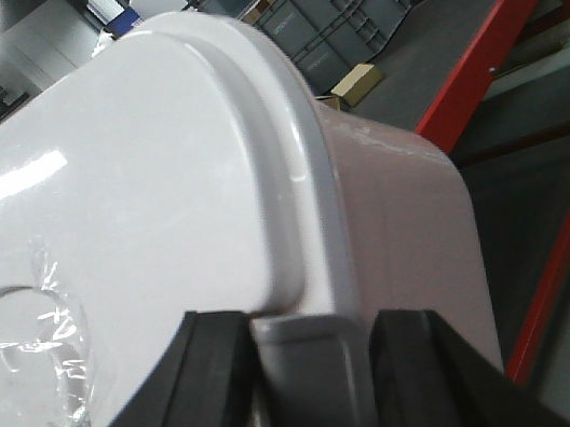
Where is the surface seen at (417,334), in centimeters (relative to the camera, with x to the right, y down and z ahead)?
(2.3, 2.1, 9.3)

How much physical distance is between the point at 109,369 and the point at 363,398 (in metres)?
0.07

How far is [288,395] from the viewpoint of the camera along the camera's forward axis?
0.10m

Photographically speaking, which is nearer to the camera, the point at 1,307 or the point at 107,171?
the point at 107,171

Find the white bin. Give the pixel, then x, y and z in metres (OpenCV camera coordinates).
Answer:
(152, 171), at (-0.030, -0.009, 0.123)

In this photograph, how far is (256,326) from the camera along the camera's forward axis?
102 mm

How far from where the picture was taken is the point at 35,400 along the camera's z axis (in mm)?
162

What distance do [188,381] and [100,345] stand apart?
0.222 feet

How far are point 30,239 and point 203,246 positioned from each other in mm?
69

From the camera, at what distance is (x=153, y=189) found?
12.3 cm

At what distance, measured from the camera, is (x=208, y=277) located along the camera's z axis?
114 mm

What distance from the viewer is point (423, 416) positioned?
0.07 m

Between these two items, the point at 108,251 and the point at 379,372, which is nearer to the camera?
the point at 379,372

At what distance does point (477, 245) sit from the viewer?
207 millimetres

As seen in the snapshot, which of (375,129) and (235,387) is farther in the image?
(375,129)

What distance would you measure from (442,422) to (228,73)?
0.278 ft

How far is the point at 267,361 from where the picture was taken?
0.327 ft

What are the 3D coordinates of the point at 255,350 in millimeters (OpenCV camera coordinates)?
(-6, 26, 101)
